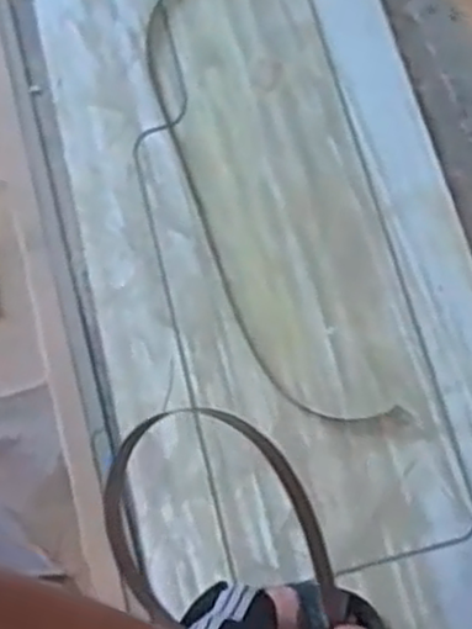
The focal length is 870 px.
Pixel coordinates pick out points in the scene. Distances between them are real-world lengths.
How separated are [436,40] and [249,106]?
39.9 cm

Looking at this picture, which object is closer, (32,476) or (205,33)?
(32,476)

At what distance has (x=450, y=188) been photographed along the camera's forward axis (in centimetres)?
162.0

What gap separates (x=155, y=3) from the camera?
5.801 ft

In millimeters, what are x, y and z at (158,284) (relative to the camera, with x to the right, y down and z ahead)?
(-142, -57, 1615)

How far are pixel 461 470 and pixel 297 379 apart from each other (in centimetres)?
31.2

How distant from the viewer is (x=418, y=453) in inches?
59.21

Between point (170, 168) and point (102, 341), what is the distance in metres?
0.356

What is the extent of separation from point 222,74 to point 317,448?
761 mm

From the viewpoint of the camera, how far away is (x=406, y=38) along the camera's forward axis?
1706 millimetres

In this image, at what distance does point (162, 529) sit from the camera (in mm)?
1507

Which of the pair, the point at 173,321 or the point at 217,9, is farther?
the point at 217,9

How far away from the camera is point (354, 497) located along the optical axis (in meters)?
1.489

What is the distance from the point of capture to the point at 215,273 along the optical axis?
1.600 meters

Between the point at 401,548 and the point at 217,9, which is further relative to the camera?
the point at 217,9

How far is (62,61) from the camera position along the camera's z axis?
1741mm

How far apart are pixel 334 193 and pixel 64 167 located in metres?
0.522

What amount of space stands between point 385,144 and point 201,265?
42.1 cm

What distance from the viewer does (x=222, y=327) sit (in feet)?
5.162

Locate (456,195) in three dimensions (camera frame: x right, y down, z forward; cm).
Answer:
(41.4, -22.3, 161.6)

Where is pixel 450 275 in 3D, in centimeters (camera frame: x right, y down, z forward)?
(38.6, -7.0, 156.1)
